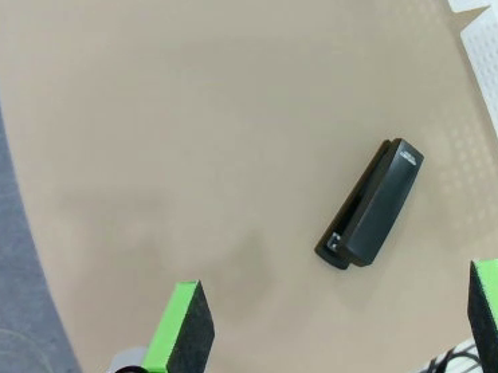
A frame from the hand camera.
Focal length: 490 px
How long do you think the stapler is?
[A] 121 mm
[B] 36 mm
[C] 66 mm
A
